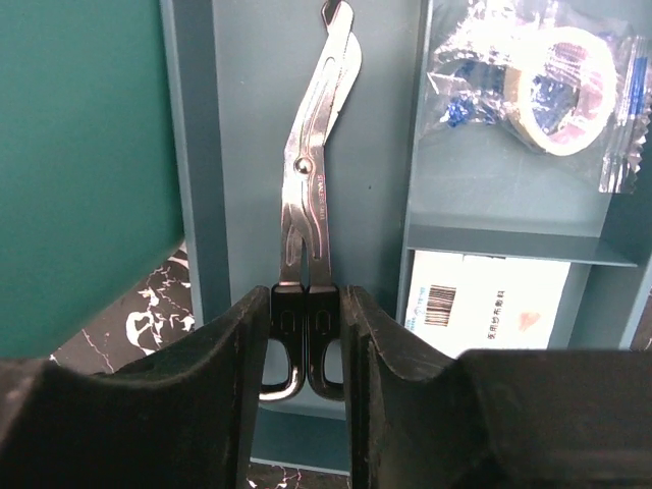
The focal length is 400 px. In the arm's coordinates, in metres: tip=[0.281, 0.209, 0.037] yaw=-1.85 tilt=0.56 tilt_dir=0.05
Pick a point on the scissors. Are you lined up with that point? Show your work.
Scissors: pixel (304, 311)
Going straight down, the gripper lands at: (306, 290)
Offset right in the picture: about -0.001 m
Offset up in the picture: about -0.008 m
Picture right, in the arm's axes = (cos(yaw), sin(yaw)) = (cos(-1.85), sin(-1.85)) = (-0.276, -0.961)
Picture up, in the arm's axes = (-sin(yaw), cos(yaw)) = (0.961, -0.276)
Move = offset right * picture right + offset up * picture up = -0.001 * (-0.276, -0.961) + (-0.008) * (0.961, -0.276) = (-0.007, 0.003) m
Goal = tip + move = (0.281, 0.209) + (-0.007, 0.003) = (0.274, 0.212) m
Distance to move = sqrt((-0.007)^2 + 0.003^2) = 0.008 m
Lined up (within 0.02 m)? 0.008 < 0.02, so yes
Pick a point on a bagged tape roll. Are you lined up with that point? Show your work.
Bagged tape roll: pixel (572, 56)
Going straight down, the gripper lands at: (306, 290)
Offset right in the picture: about 0.079 m
Offset up in the picture: about 0.081 m
Picture right, in the arm's axes = (cos(yaw), sin(yaw)) = (cos(-1.85), sin(-1.85)) = (-0.276, -0.961)
Picture up, in the arm's axes = (-sin(yaw), cos(yaw)) = (0.961, -0.276)
Move = offset right * picture right + offset up * picture up = 0.079 * (-0.276, -0.961) + 0.081 * (0.961, -0.276) = (0.056, -0.098) m
Goal = tip + move = (0.281, 0.209) + (0.056, -0.098) = (0.337, 0.111) m
Distance to move = sqrt(0.056^2 + (-0.098)^2) = 0.113 m
Lined up (within 0.02 m)? 0.113 >= 0.02, so no
